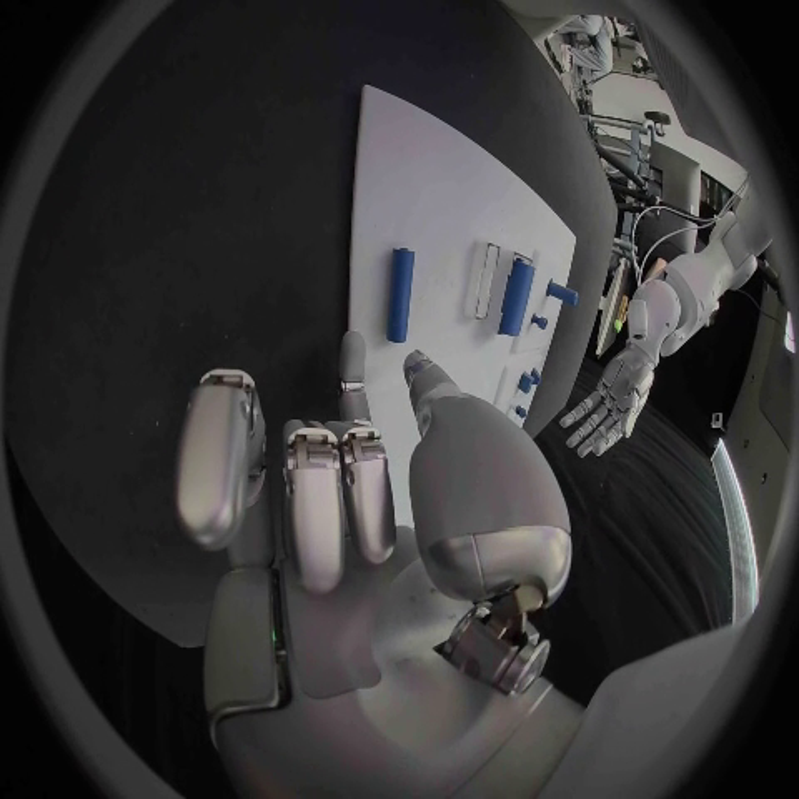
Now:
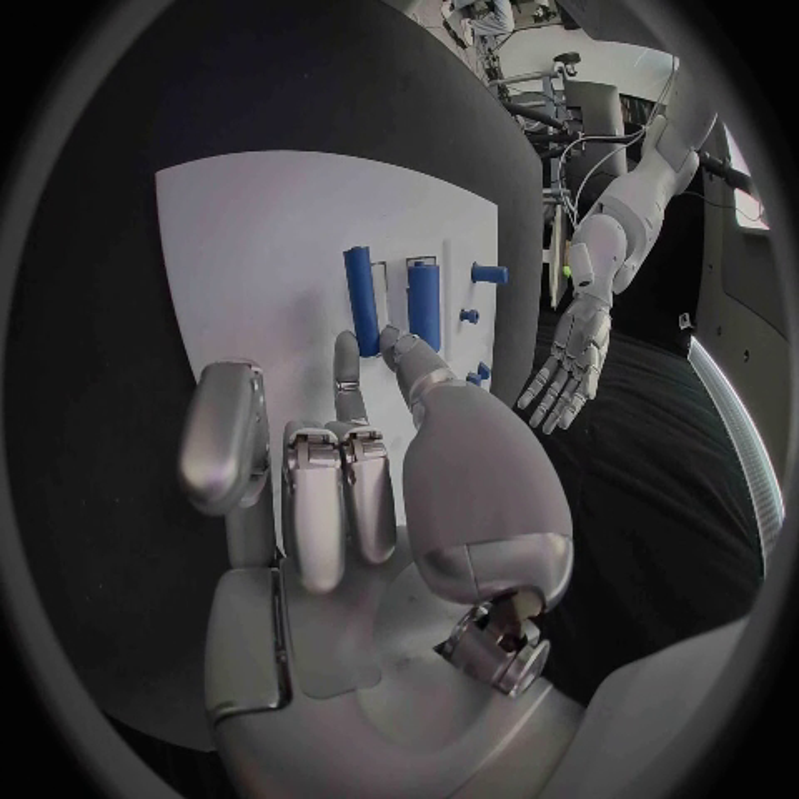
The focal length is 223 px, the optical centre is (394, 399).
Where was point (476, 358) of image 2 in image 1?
[532, 363]
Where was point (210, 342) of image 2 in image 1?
[367, 241]
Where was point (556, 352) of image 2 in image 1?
[601, 388]
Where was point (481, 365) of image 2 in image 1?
[534, 371]
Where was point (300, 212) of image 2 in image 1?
[453, 179]
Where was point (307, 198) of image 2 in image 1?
[459, 172]
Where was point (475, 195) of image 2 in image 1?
[563, 223]
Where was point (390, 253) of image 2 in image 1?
[503, 243]
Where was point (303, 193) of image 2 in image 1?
[457, 166]
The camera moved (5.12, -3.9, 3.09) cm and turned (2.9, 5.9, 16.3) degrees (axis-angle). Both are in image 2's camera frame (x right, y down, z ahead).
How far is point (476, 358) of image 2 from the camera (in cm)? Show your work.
Match in image 1: (532, 363)
Lens distortion: too large to triangulate
Estimated depth ≈ 32.4 cm
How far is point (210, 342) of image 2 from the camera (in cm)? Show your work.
Match in image 1: (367, 241)
Lens distortion: too large to triangulate
Estimated depth ≈ 9.8 cm
